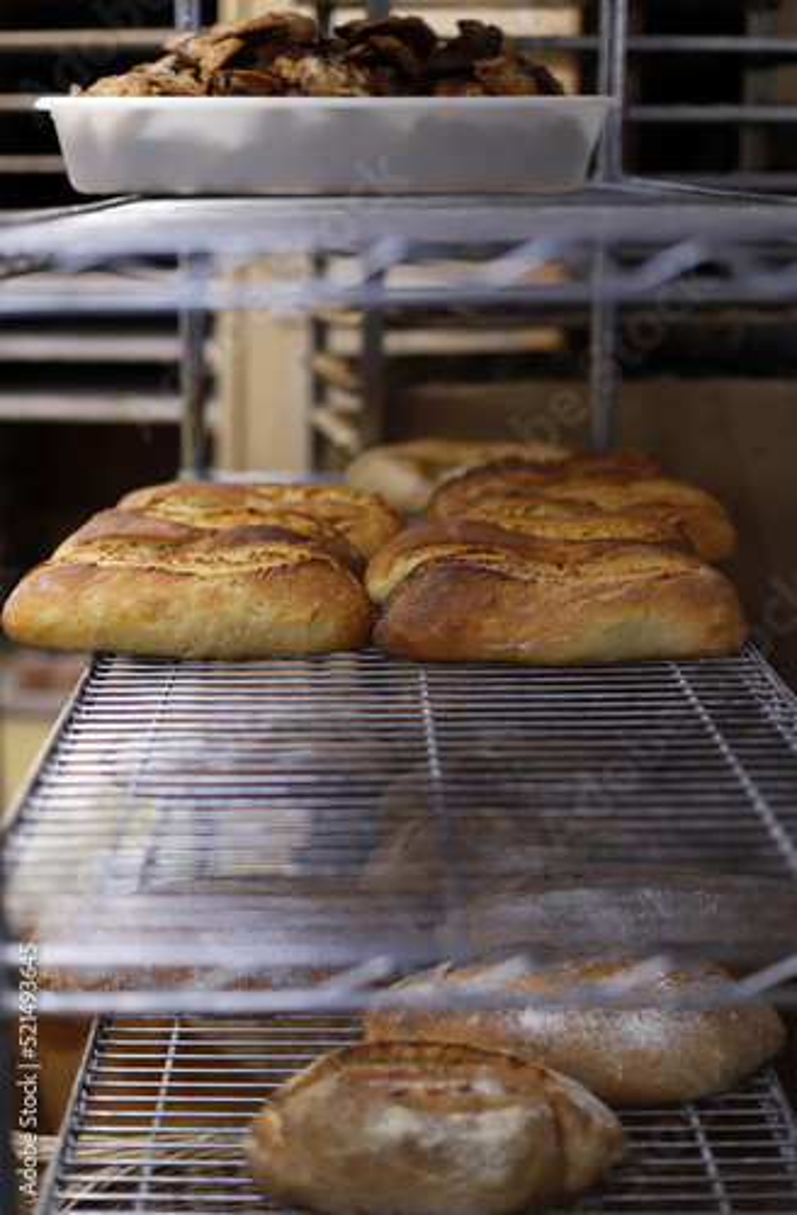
Q1. I'd like the distance from the camera to the baking tray.
A1. 164 cm

Q2. I'd like the distance from the camera to the loaf of bread at (586, 1024).
A2. 154 cm

Q3. I'd like the distance from the camera to the pile of pastries at (334, 61).
A3. 174 cm

Q4. I'd like the distance from the camera to the surface at (370, 650).
A4. 177 cm

Q5. I'd like the distance from the camera to the surface at (161, 161).
A5. 165 cm

Q6. I'd like the distance from the camera to the surface at (511, 171).
A6. 168 cm

Q7. What is the depth value of the surface at (555, 895)?
A7. 166 cm

